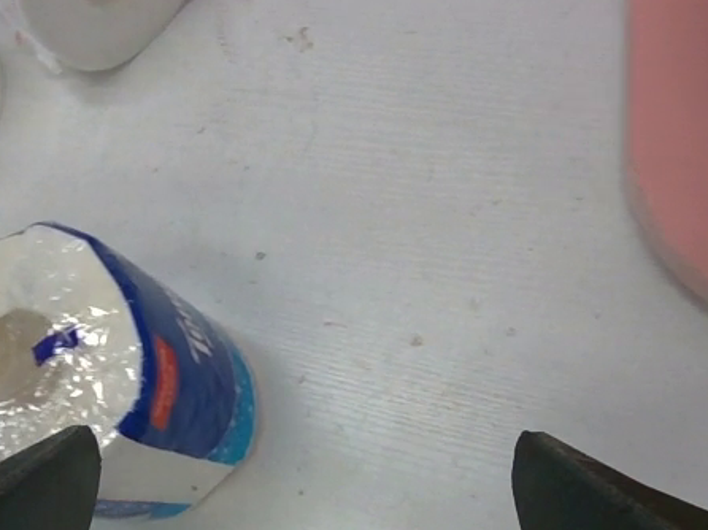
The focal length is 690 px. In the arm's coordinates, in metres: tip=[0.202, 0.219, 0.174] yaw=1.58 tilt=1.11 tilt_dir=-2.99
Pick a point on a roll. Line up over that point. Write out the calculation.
Roll: pixel (78, 375)
Spot straight below the gripper: (411, 477)
Gap right in the picture ≈ -0.098 m
Gap up in the picture ≈ 0.031 m
Picture right, in the arm's axes = (cos(yaw), sin(yaw)) = (cos(1.58), sin(1.58)) = (-0.009, 1.000)
Picture up, in the arm's axes = (-sin(yaw), cos(yaw)) = (-1.000, -0.009)
Move = gap right * picture right + gap up * picture up = -0.098 * (-0.009, 1.000) + 0.031 * (-1.000, -0.009) = (-0.030, -0.098) m
Target = tip + move = (0.202, 0.219) + (-0.030, -0.098) = (0.172, 0.121) m
Length of the move = sqrt((-0.030)^2 + (-0.098)^2) = 0.102 m
Lined up before the move (within 0.02 m)? 0.102 >= 0.02, so no
